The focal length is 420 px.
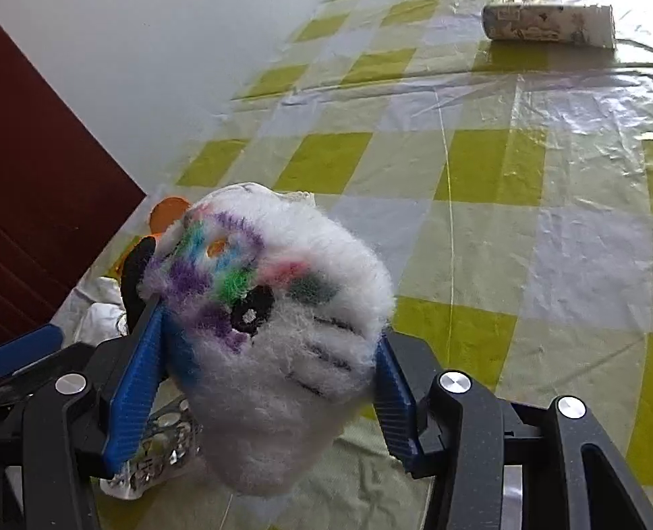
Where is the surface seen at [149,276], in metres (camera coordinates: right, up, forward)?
(-0.054, -0.004, 0.120)

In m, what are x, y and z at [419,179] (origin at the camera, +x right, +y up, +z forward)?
(0.051, 0.044, 0.216)

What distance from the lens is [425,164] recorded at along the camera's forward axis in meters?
0.220

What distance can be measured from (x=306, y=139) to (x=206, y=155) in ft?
0.340

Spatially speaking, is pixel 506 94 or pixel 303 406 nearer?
pixel 303 406

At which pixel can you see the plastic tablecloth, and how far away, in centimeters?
[588, 192], 16.3 centimeters

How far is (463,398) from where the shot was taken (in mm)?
77

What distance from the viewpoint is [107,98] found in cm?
46.2

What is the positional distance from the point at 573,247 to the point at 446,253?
5.8 cm

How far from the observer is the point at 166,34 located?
504mm

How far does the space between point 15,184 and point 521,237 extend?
0.372m

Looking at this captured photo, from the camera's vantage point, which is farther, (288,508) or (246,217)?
(288,508)

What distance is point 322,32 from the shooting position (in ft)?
1.316

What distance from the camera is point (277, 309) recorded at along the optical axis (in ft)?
0.311

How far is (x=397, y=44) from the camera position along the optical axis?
31.5cm

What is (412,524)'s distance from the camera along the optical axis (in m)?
0.121

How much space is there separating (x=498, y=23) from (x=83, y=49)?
48.5 cm

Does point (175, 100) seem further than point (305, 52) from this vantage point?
Yes
